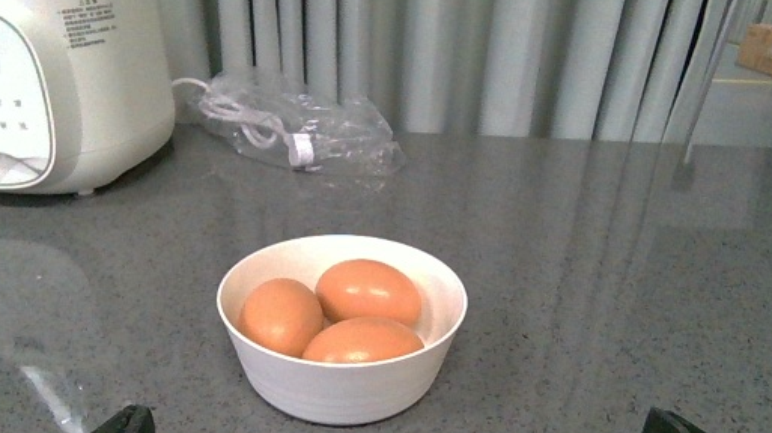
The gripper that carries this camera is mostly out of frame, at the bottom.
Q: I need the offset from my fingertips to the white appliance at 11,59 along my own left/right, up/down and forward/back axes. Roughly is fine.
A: Roughly 24 centimeters left, 0 centimeters up and 36 centimeters forward.
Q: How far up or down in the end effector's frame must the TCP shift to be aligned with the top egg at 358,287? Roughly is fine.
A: The gripper's vertical error to the top egg at 358,287, expressed in its own frame, is 8 centimeters down.
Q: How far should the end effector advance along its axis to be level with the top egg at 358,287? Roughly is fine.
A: I'd say 19 centimeters.
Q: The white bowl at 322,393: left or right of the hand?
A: Left, as far as I can tell.
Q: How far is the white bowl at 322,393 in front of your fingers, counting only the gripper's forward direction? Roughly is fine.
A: About 12 centimeters.
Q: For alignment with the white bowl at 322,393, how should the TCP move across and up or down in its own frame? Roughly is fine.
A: In the gripper's frame, pointing the fingers straight at the white bowl at 322,393 calls for a shift of 1 centimeter left and 9 centimeters down.
